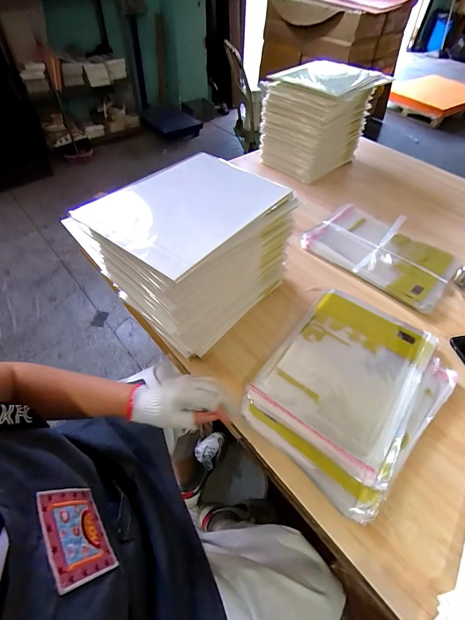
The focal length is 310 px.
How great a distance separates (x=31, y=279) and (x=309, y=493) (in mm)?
1715

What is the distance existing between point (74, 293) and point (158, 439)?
1.311m

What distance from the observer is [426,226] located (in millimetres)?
884

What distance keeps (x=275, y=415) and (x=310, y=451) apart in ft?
0.250

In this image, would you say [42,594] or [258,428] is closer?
[42,594]

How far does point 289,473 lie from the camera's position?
47.2 cm

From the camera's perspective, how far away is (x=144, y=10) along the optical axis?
206.1cm

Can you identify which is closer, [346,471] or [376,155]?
[346,471]

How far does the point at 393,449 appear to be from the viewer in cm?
47.8

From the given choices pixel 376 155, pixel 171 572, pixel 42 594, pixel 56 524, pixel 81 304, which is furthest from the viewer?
pixel 81 304

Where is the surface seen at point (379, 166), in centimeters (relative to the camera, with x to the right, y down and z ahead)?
(51.7, -50.5, 107.6)

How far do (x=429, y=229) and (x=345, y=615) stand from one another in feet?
3.801

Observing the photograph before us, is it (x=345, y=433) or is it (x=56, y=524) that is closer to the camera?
(x=56, y=524)

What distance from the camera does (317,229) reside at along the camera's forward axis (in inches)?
32.54

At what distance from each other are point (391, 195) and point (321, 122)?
305 mm

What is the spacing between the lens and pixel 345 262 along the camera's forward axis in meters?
0.751

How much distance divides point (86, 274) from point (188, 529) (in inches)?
59.22

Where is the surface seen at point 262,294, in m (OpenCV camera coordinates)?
(0.065, -0.034, 0.665)

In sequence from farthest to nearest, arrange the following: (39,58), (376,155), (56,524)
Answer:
(39,58)
(376,155)
(56,524)

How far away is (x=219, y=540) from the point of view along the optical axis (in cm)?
54.9

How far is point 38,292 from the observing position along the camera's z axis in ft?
5.234

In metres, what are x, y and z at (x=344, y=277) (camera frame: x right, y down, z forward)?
(0.266, -0.076, 0.726)

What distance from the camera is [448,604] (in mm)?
380
